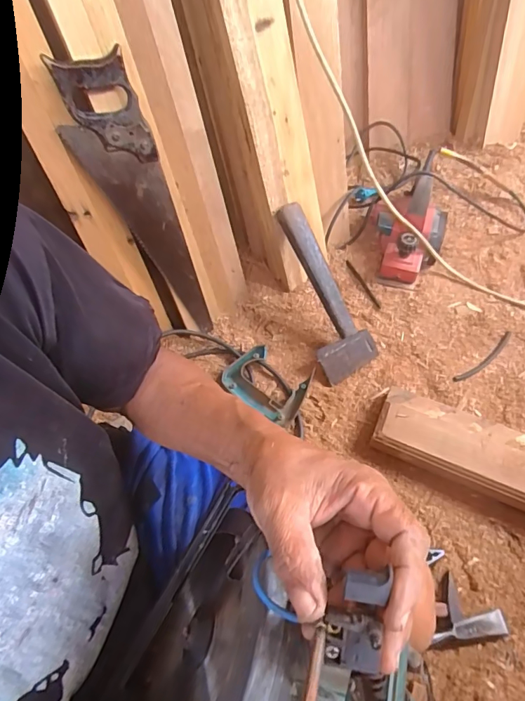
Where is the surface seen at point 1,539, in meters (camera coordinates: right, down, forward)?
(-0.166, 0.121, 0.280)

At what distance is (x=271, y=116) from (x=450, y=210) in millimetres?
538

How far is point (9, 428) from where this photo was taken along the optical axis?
0.280m

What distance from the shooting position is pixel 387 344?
2.908 ft

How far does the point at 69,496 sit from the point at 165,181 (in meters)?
0.488

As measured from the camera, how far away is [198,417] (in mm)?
384

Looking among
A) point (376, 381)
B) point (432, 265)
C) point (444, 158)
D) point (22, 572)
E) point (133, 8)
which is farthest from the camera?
point (444, 158)

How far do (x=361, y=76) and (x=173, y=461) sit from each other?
3.402 feet

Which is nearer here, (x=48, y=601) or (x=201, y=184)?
(x=48, y=601)

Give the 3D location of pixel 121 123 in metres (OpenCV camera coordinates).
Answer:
(-0.183, -0.295, 0.572)

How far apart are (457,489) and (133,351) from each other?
24.32 inches

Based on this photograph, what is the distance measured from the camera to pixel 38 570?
1.037 ft

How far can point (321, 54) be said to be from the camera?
716 mm

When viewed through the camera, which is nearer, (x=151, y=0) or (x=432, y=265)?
(x=151, y=0)

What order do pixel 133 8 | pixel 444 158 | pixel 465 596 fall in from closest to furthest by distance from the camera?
pixel 133 8, pixel 465 596, pixel 444 158

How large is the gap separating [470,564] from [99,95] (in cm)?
86.3

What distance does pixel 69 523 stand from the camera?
345 mm

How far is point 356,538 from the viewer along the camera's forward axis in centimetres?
27.3

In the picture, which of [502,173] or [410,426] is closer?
[410,426]

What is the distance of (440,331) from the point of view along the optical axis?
2.941 feet

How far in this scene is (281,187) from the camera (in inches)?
31.86

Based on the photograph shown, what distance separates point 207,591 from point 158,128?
582mm

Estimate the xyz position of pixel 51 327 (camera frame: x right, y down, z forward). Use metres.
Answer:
(-0.144, -0.016, 0.301)
